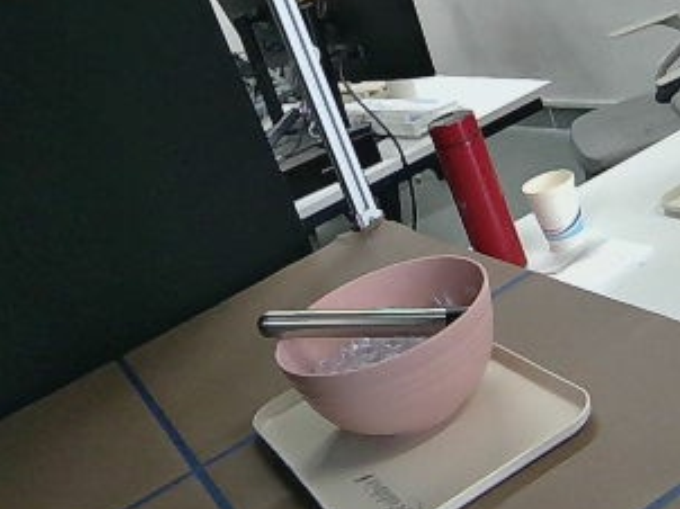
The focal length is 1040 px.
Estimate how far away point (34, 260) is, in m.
1.319
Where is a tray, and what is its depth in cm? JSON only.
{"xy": [386, 489], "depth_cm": 82.0}
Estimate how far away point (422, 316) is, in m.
0.884
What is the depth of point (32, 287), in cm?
131.9
